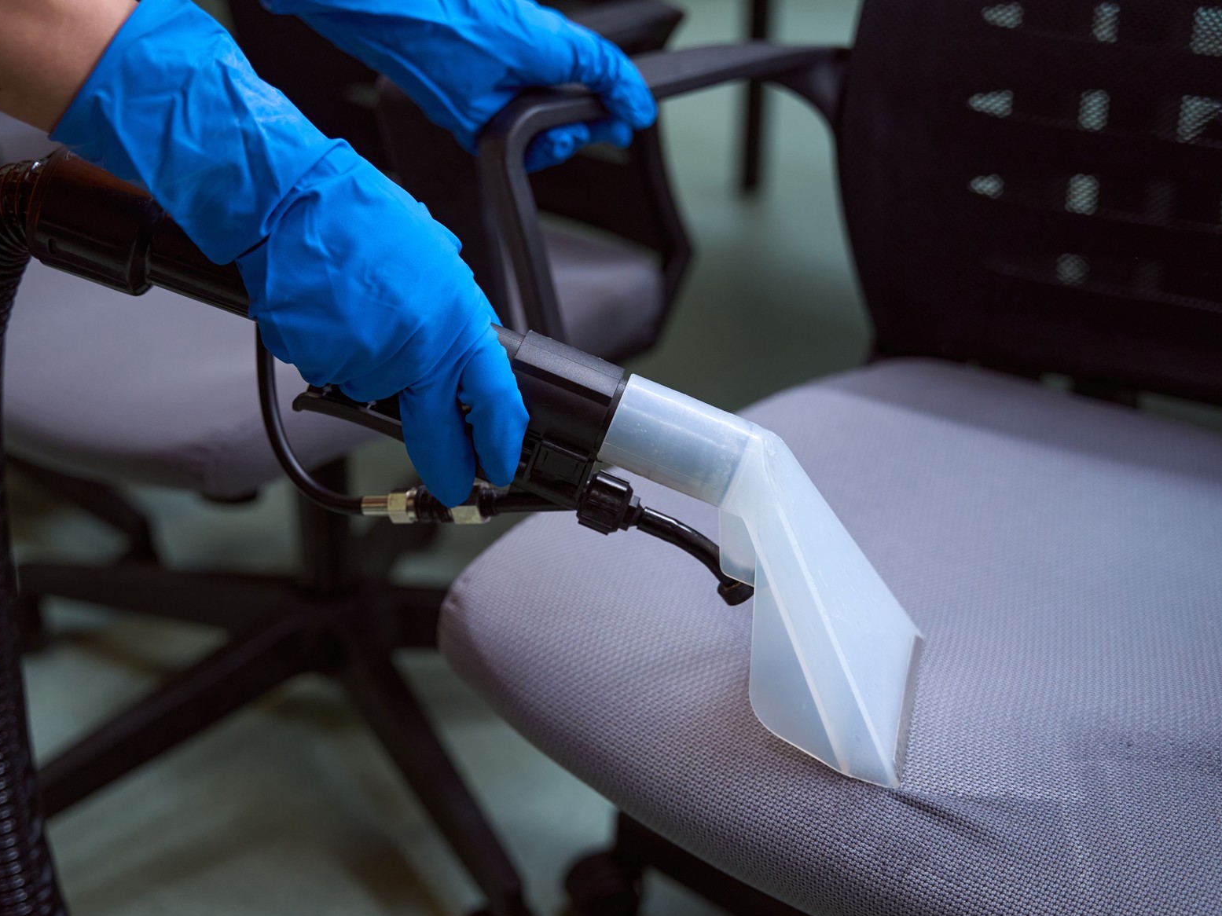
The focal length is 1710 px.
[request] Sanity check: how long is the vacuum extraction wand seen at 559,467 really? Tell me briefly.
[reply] About 17.8 inches.
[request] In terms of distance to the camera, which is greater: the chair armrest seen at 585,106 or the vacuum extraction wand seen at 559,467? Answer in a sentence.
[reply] The chair armrest is further.
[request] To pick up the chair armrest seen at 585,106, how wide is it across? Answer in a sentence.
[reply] I'd say 1.7 inches.
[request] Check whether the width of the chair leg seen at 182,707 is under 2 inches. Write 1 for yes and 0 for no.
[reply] 1
